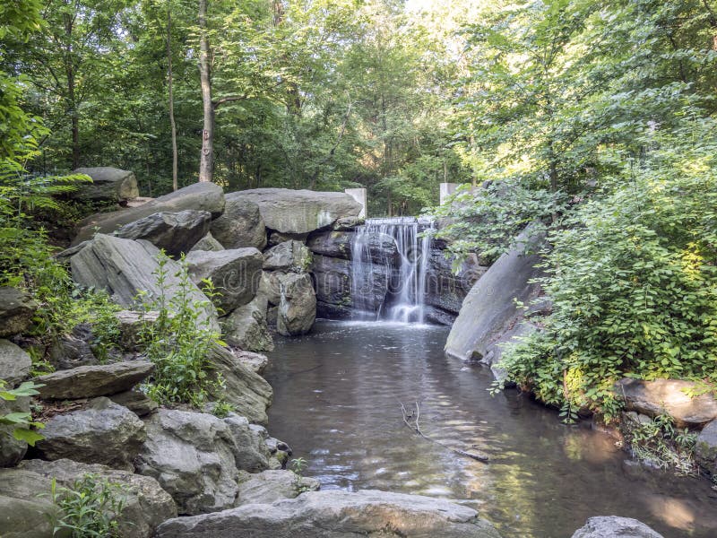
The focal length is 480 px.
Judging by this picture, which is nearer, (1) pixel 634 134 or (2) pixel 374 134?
(1) pixel 634 134

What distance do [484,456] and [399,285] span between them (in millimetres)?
9733

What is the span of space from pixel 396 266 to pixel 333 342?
414 centimetres

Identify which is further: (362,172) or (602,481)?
(362,172)

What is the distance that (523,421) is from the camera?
5762 millimetres

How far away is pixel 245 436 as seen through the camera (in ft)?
13.8

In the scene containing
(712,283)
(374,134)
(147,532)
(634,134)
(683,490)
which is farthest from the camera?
(374,134)

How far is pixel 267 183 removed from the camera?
19.5 metres

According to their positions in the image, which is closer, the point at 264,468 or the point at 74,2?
the point at 264,468

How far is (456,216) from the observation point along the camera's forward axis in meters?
8.04

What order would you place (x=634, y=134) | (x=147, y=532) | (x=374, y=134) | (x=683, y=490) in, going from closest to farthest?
1. (x=147, y=532)
2. (x=683, y=490)
3. (x=634, y=134)
4. (x=374, y=134)

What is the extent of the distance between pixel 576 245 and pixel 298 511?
4541 mm

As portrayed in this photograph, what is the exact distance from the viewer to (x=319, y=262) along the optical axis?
14641 mm

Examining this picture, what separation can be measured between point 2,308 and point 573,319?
5572 millimetres

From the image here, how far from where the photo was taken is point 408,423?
573cm

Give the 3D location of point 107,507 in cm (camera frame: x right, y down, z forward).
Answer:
(-130, 123, 248)

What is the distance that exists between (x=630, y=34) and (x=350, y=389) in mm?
6832

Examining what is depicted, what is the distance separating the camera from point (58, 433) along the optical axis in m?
2.84

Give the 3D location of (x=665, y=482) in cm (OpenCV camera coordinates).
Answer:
(268, 187, 419)

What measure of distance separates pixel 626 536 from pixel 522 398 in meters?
3.92

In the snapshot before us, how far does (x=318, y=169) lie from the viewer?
63.9 ft

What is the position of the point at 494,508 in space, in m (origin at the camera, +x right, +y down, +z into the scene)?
(1.08, 1.91, 3.81)

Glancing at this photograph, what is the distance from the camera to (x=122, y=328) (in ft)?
14.9
